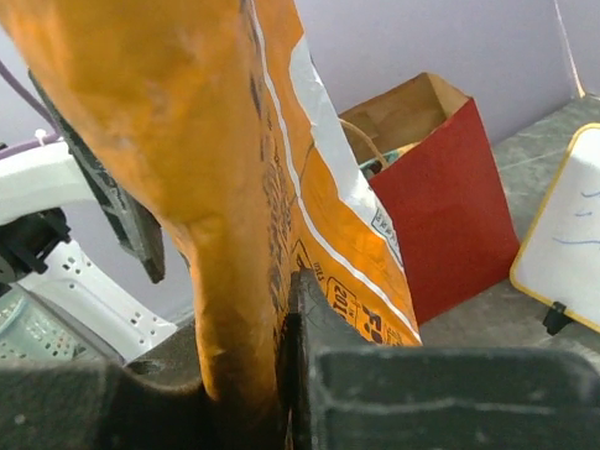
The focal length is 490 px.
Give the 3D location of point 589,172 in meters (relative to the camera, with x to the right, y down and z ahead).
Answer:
(0.329, -0.060, 0.547)

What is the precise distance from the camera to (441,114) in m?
0.617

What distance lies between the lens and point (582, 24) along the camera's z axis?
768mm

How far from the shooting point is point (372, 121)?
63.0cm

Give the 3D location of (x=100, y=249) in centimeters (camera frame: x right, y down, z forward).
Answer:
(-36.6, 4.4, 89.2)

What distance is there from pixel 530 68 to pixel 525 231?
0.342 m

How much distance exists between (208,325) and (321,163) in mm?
121

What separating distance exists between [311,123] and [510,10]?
765 millimetres

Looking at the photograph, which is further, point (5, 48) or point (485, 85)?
point (485, 85)

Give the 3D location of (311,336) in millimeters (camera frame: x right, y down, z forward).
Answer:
(2, 20, 87)

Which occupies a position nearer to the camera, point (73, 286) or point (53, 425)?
point (53, 425)

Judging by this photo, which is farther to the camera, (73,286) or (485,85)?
(485,85)

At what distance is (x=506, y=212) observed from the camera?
567 mm

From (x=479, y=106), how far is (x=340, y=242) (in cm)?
77.5

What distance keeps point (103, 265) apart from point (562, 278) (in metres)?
0.758

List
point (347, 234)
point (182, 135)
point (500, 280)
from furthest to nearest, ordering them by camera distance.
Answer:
point (500, 280)
point (347, 234)
point (182, 135)

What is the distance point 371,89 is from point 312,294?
756mm

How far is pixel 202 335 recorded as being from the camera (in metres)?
0.077

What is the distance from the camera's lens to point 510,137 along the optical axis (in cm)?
86.2

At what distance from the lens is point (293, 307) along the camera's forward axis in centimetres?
10.5

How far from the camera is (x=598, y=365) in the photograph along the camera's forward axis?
0.500 m

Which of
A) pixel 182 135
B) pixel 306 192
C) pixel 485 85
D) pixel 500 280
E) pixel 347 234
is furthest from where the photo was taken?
pixel 485 85

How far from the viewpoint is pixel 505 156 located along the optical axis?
83.0 cm
